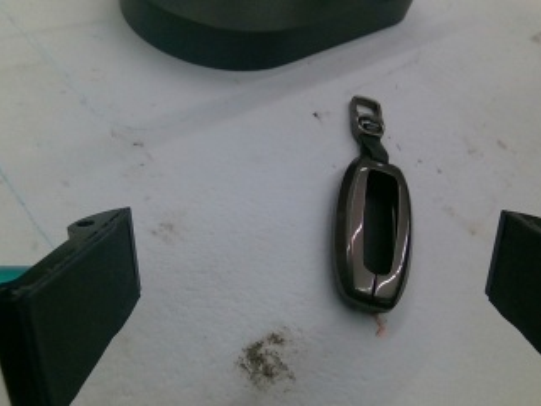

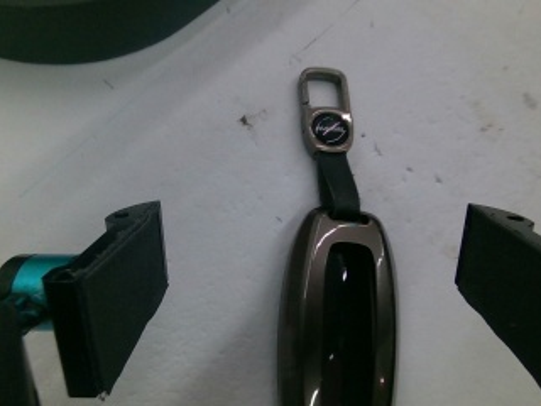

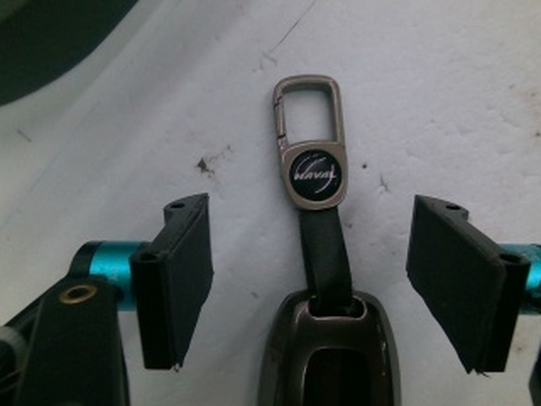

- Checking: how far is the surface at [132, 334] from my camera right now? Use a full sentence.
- The surface at [132, 334] appears at a camera distance of 0.101 meters.
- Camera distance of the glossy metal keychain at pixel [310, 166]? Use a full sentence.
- Measured from the camera, the glossy metal keychain at pixel [310, 166] is 0.112 meters away.
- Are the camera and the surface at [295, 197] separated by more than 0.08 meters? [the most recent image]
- Yes
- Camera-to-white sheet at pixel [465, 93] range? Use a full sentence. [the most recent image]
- Relative to the camera, the white sheet at pixel [465, 93] sits at a depth of 0.125 meters.
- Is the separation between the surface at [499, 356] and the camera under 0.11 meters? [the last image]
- Yes
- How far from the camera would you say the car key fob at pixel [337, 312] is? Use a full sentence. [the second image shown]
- The estimated depth of the car key fob at pixel [337, 312] from the camera is 0.126 meters.
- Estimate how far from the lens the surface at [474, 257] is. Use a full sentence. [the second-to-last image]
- The distance between the lens and the surface at [474, 257] is 0.091 meters.
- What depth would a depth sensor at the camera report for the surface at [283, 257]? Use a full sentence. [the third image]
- From the lens, the surface at [283, 257] is about 0.120 meters away.
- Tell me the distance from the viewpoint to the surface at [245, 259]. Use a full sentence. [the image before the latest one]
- The surface at [245, 259] appears at a camera distance of 0.140 meters.
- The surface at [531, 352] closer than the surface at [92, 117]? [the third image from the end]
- Yes
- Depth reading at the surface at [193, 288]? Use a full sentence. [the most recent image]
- The depth of the surface at [193, 288] is 0.083 meters.
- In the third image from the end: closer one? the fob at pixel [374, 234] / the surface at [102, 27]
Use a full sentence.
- Between the fob at pixel [374, 234] and the surface at [102, 27], the lens is nearest to the fob at pixel [374, 234].
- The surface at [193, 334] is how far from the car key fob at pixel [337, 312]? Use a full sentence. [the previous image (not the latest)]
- The actual distance between the car key fob at pixel [337, 312] and the surface at [193, 334] is close to 0.051 meters.
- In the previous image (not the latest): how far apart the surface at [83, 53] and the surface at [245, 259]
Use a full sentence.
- Taking depth into account, the surface at [83, 53] and the surface at [245, 259] are 0.105 meters apart.
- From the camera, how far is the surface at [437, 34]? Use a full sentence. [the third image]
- The surface at [437, 34] is at a depth of 0.125 meters.
